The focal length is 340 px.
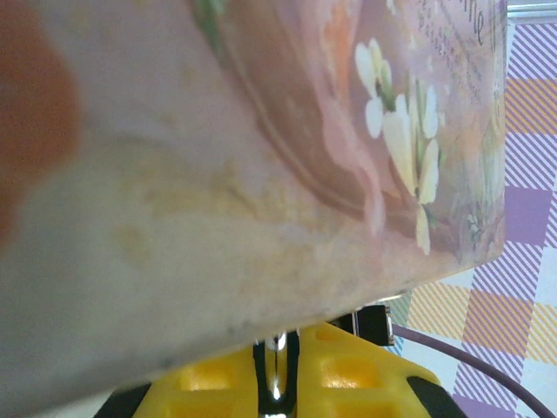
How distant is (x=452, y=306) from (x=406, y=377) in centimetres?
59.4

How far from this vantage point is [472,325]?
558 mm

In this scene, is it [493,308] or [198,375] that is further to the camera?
[493,308]

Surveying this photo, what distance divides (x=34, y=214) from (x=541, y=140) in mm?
687

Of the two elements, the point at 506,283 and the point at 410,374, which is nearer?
the point at 410,374

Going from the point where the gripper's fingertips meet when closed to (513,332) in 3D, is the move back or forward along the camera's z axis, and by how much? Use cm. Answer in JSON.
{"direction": "forward", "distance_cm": 44.4}

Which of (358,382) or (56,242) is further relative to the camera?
(358,382)

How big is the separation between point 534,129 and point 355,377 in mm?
643

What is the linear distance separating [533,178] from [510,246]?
11.6 centimetres

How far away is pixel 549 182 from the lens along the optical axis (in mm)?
533

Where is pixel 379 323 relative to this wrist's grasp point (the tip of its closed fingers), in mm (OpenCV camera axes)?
(60, 30, 102)

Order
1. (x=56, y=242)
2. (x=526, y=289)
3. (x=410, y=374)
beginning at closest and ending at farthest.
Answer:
(x=56, y=242)
(x=410, y=374)
(x=526, y=289)

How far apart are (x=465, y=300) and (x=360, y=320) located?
46.5 centimetres

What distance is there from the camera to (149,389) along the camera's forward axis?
60 millimetres

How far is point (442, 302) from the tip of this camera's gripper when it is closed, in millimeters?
574

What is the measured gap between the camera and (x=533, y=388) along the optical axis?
525 millimetres

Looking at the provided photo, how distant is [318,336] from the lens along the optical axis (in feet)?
0.26

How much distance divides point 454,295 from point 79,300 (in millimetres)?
636

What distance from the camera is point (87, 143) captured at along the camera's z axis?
0.136ft

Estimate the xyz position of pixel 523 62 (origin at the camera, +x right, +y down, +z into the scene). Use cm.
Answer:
(41.0, -24.3, 55.5)

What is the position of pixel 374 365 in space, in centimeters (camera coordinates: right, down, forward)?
(2.1, 3.2, 6.9)

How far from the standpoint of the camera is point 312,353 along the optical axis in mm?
72

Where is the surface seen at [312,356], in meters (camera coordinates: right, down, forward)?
(0.008, 0.030, 0.071)

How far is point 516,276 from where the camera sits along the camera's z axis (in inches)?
21.30

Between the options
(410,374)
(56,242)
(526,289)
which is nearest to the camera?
(56,242)

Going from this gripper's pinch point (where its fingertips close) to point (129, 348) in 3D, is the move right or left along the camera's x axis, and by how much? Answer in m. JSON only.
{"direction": "left", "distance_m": 0.020}

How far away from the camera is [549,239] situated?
52.9 centimetres
